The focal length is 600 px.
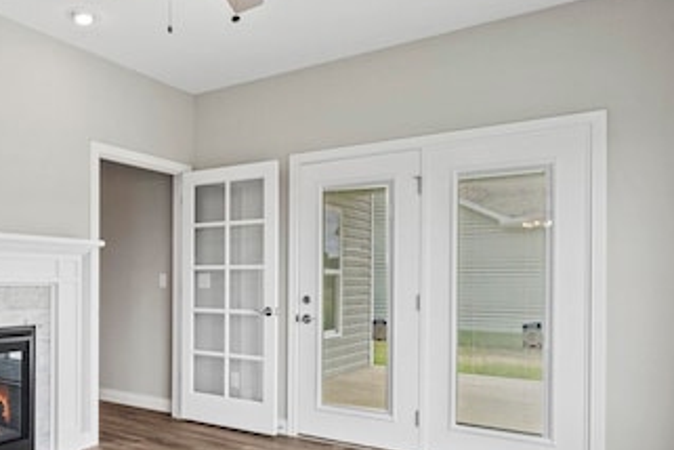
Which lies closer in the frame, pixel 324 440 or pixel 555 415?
pixel 555 415

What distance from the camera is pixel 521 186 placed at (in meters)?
3.86

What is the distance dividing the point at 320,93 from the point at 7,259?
98.2 inches

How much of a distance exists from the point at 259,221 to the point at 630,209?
2.45 m

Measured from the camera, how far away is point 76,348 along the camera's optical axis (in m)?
3.82

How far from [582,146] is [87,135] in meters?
3.16

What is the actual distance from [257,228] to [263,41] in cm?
137

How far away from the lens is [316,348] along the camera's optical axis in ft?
14.5

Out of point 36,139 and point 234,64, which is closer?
point 36,139

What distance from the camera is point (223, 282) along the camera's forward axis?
4811mm

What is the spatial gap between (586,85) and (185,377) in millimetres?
3529

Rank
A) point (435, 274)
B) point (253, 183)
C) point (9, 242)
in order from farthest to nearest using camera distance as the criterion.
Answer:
point (253, 183) > point (435, 274) > point (9, 242)

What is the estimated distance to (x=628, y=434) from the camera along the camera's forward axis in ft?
11.3

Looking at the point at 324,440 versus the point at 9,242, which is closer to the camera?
the point at 9,242

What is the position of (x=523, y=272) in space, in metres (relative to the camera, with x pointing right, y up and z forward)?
(1.09, -0.30, 3.80)

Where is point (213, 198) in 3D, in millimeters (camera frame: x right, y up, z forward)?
(-1041, 206, 4935)

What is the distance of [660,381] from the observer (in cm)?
340

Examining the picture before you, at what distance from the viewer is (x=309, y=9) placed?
377 centimetres

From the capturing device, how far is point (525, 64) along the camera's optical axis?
392cm

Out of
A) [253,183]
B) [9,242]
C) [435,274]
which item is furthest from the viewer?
[253,183]

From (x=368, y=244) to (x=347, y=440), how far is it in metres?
1.39

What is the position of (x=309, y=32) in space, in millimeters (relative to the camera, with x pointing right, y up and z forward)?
(-206, 1234, 4087)

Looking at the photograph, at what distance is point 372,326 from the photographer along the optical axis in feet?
13.9
